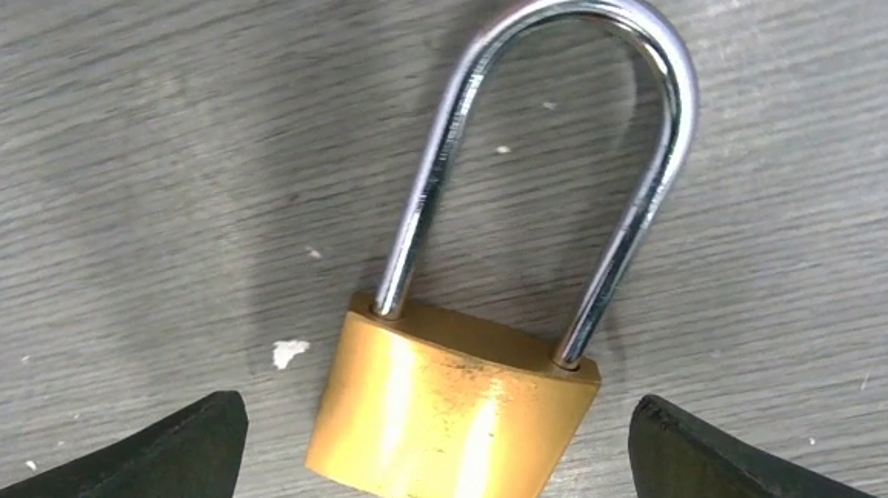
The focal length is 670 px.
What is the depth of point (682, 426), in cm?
12.1
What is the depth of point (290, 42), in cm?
11.8
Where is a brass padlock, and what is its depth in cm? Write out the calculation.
Position in the image: (454, 406)
Endpoints: (406, 208), (615, 287)
Size in pixels = √((615 − 406)² + (287 − 208)²) = 223 px
True size ≈ 4.6 cm
Distance = focal length × true size / size in pixels = 670 × 4.6 / 223 = 13.8 cm
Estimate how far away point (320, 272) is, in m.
0.14
